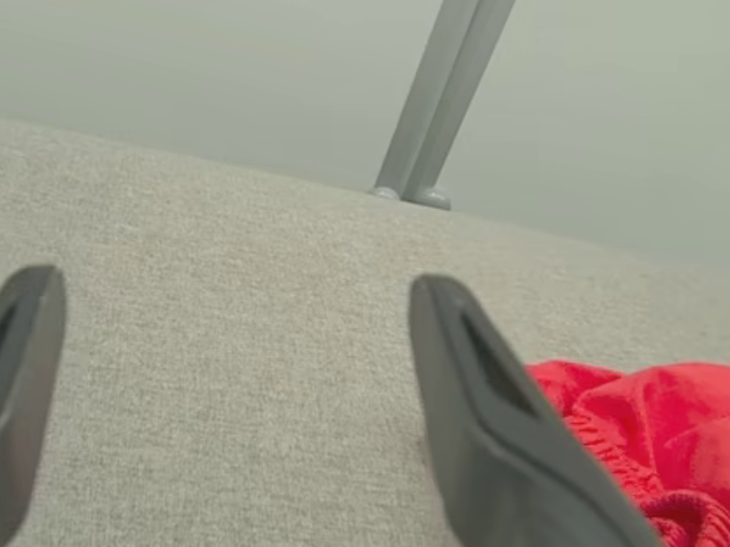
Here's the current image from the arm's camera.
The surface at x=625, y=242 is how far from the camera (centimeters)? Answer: 93.0cm
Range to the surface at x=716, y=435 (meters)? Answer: 0.294m
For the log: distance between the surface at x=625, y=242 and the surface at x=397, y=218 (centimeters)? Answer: 50.3cm
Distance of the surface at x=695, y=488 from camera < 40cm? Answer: yes
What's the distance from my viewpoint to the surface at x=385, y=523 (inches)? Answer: 11.0in
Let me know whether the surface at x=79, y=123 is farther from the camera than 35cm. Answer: yes
